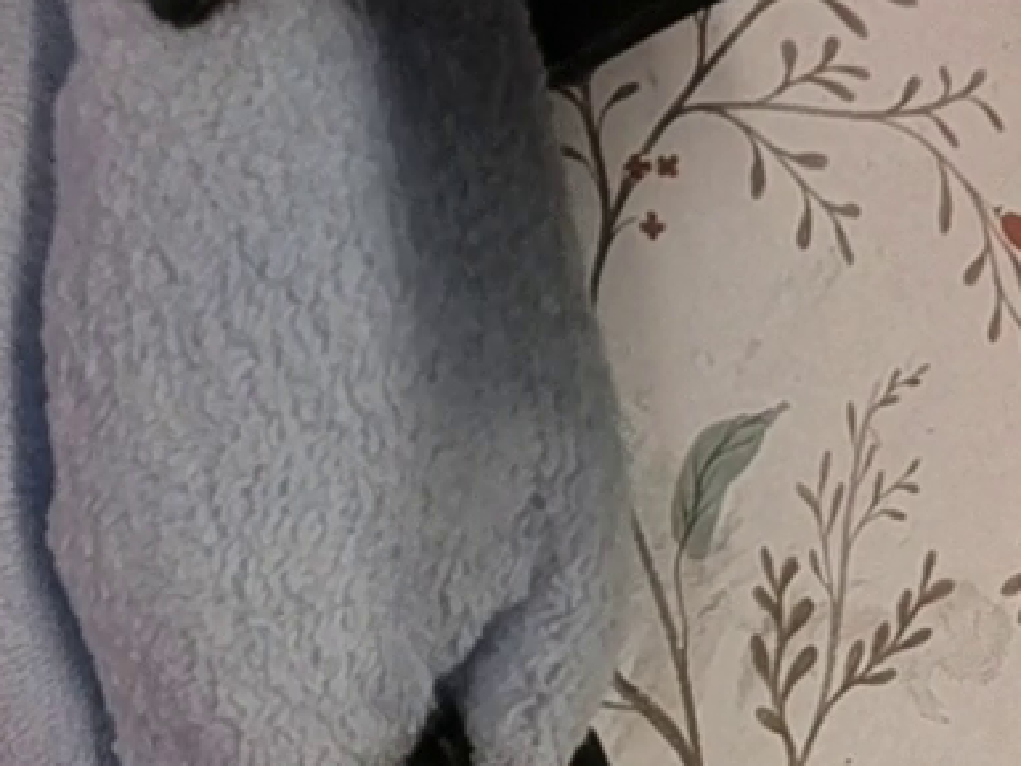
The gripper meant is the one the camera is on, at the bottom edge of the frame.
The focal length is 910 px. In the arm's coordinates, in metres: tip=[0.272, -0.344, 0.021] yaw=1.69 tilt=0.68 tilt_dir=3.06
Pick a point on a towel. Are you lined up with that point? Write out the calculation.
Towel: pixel (338, 504)
Spot straight below the gripper: (513, 762)
Error right in the image: about -0.020 m
Error up in the image: about 0.030 m
Image right, in the arm's axes = (cos(yaw), sin(yaw)) = (cos(1.69), sin(1.69)) = (-0.119, 0.993)
Image up, in the arm's axes = (-sin(yaw), cos(yaw)) = (-0.993, -0.119)
Move = error right * image right + error up * image up = -0.020 * (-0.119, 0.993) + 0.030 * (-0.993, -0.119) = (-0.027, -0.023) m
Goal = tip + move = (0.272, -0.344) + (-0.027, -0.023) = (0.245, -0.367) m
Length of the move = sqrt((-0.027)^2 + (-0.023)^2) = 0.035 m
Lined up (within 0.02 m)? 0.035 >= 0.02, so no
